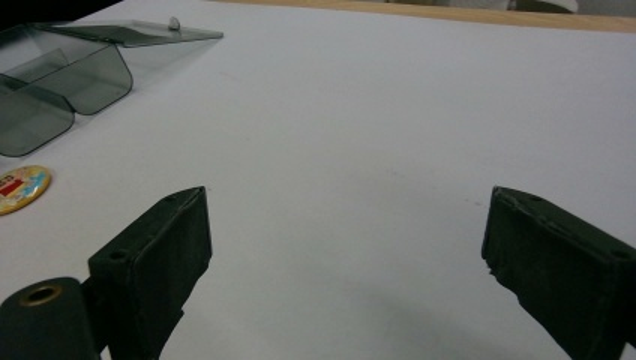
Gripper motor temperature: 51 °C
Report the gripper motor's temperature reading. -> The gripper motor temperature reads 51 °C.
The badge at [18, 186] is how far from the camera? -> I'd estimate 217 millimetres.
Please report how much more distance separates the camera from the point at [410, 38] than from the point at [366, 141]. -> Depth difference is 106 millimetres.
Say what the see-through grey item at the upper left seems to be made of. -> It seems to be made of transparent tinted plastic.
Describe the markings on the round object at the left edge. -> It has a colourful printed design with red, light blue and a yellowish rim.
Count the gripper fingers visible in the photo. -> Two gripper fingers.
